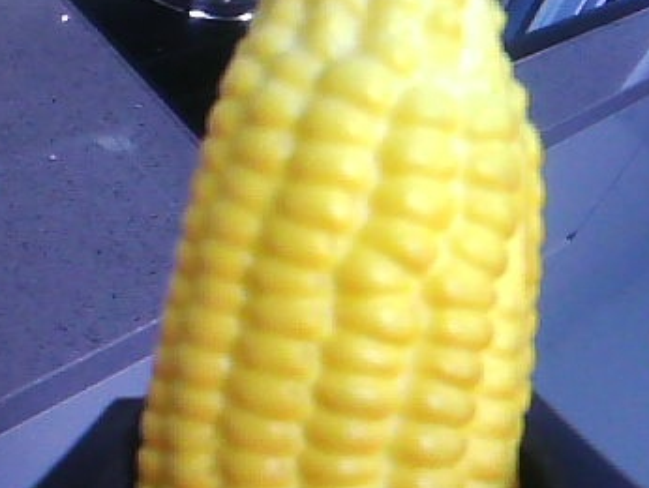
From the viewpoint of this photo, point (23, 318) is 0.590 m away.
For point (53, 239) versus point (89, 30), closer to the camera is point (53, 239).
Point (252, 336) is at a depth of 0.089 m.
The camera sees point (571, 139) at a depth of 0.994 m.
Seen from the camera, point (584, 205) lies at a depth of 1.301 m.
The distance separating point (252, 336) and point (584, 205) is roughly 1.270 m.
The straight-line distance between point (571, 139) and point (23, 318) is 0.630 m.
Going straight from point (475, 346) to point (53, 239) covers 0.580 m.
